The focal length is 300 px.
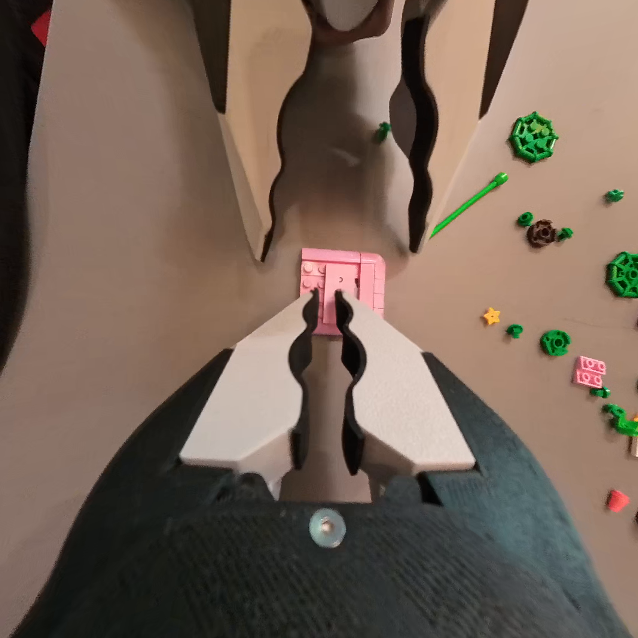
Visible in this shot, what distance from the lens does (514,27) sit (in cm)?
10.2

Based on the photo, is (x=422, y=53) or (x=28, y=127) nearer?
(x=422, y=53)

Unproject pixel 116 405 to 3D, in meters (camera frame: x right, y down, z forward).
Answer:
(-0.106, 0.045, 0.163)

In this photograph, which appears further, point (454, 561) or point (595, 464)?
point (595, 464)

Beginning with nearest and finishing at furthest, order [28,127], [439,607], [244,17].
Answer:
1. [439,607]
2. [244,17]
3. [28,127]

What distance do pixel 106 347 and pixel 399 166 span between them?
191mm

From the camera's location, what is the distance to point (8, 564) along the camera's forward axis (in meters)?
0.158

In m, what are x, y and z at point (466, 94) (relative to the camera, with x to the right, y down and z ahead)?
(0.057, -0.086, 0.113)

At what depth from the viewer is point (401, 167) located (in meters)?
0.176

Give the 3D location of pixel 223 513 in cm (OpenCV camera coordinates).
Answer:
(-1.6, 3.3, 5.2)

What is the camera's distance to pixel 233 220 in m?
0.169

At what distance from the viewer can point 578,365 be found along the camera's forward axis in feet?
0.588

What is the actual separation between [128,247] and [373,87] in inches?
6.51

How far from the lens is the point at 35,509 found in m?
0.160

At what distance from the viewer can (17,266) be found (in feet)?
0.521

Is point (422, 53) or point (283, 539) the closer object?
point (283, 539)

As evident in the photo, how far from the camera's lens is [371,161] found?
17.5 centimetres

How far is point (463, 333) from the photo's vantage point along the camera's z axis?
177 mm

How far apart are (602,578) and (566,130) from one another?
0.279m

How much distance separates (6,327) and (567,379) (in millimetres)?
315

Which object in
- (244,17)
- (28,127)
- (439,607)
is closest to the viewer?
(439,607)

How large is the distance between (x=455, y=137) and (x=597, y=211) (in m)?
0.134

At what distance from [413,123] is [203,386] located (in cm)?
14.4
